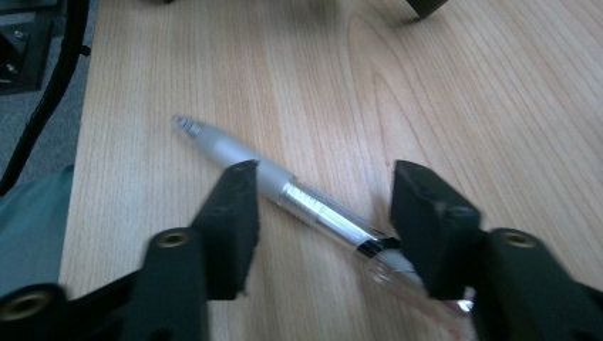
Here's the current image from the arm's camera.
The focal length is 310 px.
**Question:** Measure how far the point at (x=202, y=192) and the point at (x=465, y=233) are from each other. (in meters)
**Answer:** The direct distance between the point at (x=202, y=192) and the point at (x=465, y=233) works out to 0.085 meters.

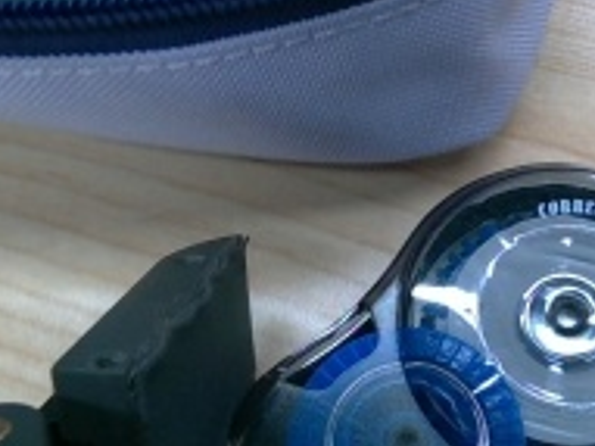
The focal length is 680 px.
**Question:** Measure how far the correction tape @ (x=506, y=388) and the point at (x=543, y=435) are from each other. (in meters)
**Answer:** The direct distance between the correction tape @ (x=506, y=388) and the point at (x=543, y=435) works out to 0.007 meters.

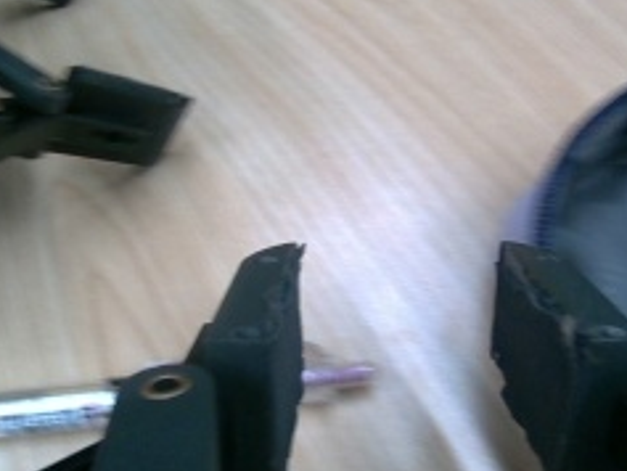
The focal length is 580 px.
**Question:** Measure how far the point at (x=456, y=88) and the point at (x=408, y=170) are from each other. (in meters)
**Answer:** The direct distance between the point at (x=456, y=88) and the point at (x=408, y=170) works out to 0.039 meters.

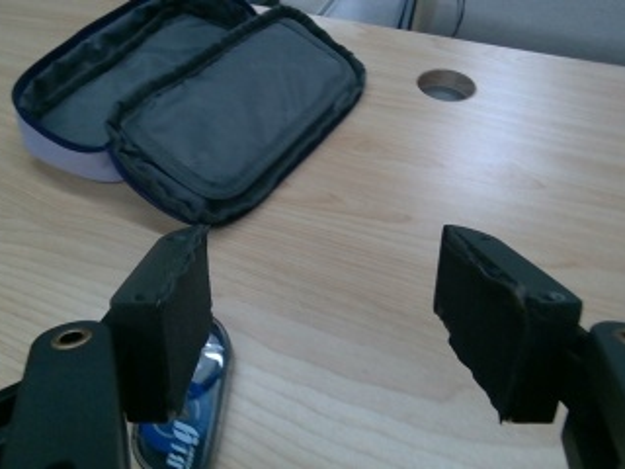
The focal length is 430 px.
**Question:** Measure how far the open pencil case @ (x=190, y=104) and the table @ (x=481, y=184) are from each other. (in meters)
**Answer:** The direct distance between the open pencil case @ (x=190, y=104) and the table @ (x=481, y=184) works out to 0.204 meters.

